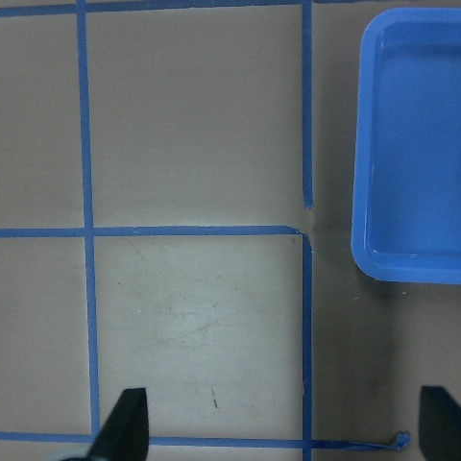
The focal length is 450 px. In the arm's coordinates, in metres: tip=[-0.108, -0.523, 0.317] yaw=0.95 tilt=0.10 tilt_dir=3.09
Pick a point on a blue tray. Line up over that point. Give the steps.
Blue tray: pixel (442, 216)
Spot straight below the gripper: (281, 275)
Offset right in the image ≈ 0.170 m
Offset up in the image ≈ 0.061 m
Image right, in the arm's axes = (cos(yaw), sin(yaw)) = (cos(0.95), sin(0.95)) = (0.582, 0.813)
Image up, in the arm's axes = (-sin(yaw), cos(yaw)) = (-0.813, 0.582)
Move = offset right × image right + offset up × image up = 0.170 × (0.582, 0.813) + 0.061 × (-0.813, 0.582) = (0.049, 0.174) m
Goal = tip + move = (-0.108, -0.523) + (0.049, 0.174) = (-0.059, -0.349) m
Length of the move = √(0.049² + 0.174²) = 0.181 m
Lined up before the move (within 0.02 m)? 0.181 ≥ 0.02, so no
